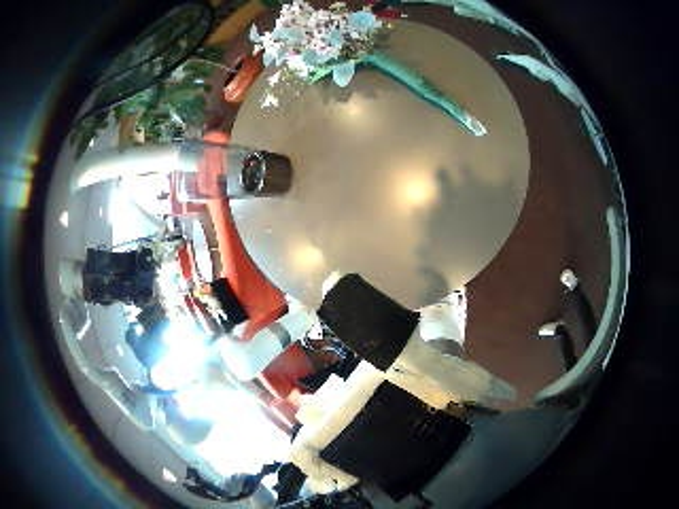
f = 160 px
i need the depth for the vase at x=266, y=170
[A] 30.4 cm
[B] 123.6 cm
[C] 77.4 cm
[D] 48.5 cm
A
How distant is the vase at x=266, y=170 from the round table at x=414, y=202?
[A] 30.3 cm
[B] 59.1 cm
A
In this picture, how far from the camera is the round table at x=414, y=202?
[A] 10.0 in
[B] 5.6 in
A
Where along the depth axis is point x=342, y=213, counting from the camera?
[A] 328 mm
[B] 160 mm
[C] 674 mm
A
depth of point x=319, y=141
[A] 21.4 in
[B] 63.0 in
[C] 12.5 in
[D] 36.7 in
C
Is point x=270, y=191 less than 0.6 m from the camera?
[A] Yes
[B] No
A
